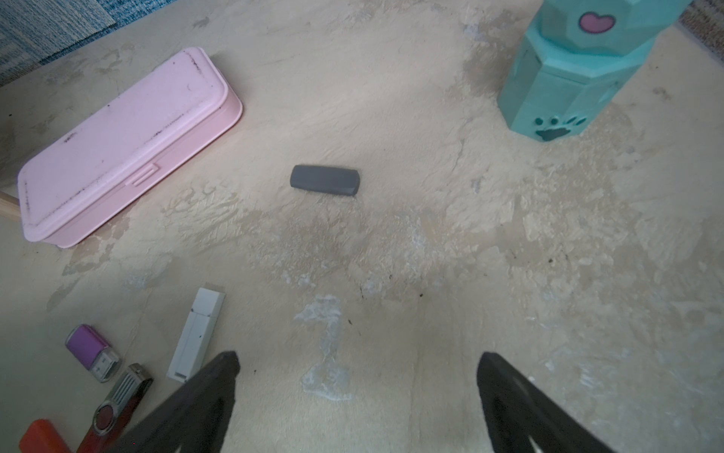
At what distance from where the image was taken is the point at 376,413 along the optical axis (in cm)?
14.7

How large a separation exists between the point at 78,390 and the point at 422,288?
0.855 ft

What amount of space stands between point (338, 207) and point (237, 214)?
0.09 meters

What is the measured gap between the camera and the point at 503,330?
149 mm

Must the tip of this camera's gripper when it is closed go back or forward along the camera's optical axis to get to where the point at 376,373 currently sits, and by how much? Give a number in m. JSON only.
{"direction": "forward", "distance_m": 0.059}

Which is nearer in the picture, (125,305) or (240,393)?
(240,393)

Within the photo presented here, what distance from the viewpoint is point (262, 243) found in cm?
19.7

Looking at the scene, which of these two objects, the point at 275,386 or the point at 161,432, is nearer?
the point at 161,432

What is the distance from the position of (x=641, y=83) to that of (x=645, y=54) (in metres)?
0.08

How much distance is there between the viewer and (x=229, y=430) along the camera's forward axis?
0.16 meters

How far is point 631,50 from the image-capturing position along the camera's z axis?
0.407ft

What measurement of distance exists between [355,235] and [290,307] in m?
0.07

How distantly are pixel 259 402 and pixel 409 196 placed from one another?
16.2cm

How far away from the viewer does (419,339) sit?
0.15 m

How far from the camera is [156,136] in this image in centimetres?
21.4

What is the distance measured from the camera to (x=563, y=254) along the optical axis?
0.15 metres

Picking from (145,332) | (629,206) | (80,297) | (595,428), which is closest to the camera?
(595,428)

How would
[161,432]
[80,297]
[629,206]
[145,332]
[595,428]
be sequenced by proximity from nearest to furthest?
[161,432]
[595,428]
[629,206]
[145,332]
[80,297]

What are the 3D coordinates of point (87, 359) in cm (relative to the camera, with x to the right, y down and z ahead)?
(-19.8, 9.2, 18.5)

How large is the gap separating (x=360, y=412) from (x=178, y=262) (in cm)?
17.4

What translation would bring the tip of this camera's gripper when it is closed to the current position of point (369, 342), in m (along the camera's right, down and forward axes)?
(0.007, 0.018, 0.065)

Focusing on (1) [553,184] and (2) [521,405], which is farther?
(1) [553,184]

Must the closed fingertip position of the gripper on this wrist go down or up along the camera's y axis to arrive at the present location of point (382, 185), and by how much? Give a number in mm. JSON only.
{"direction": "up", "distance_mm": 78}

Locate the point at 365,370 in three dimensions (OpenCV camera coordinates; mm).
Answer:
(5, 83, 156)

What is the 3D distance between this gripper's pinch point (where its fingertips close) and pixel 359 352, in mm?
69

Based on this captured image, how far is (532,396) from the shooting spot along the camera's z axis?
0.234 feet

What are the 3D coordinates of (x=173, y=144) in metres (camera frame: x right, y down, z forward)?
(-0.158, -0.064, 0.218)
